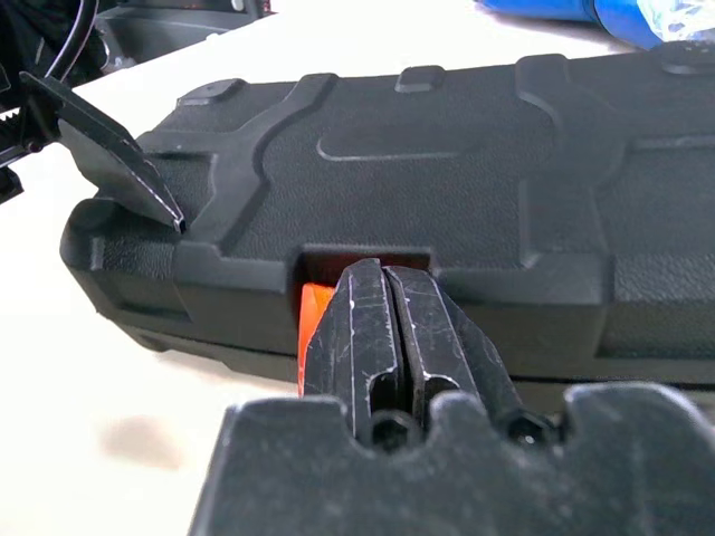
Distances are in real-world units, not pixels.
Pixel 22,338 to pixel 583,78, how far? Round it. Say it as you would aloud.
twenty-five centimetres
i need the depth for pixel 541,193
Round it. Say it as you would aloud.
twelve centimetres
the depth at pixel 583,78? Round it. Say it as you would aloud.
sixteen centimetres
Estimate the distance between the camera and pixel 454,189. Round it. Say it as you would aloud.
thirteen centimetres
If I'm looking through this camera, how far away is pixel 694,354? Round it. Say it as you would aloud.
ten centimetres
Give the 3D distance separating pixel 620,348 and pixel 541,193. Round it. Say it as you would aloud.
four centimetres
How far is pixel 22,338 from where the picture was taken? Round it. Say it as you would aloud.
nineteen centimetres
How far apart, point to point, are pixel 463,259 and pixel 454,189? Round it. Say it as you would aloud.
three centimetres
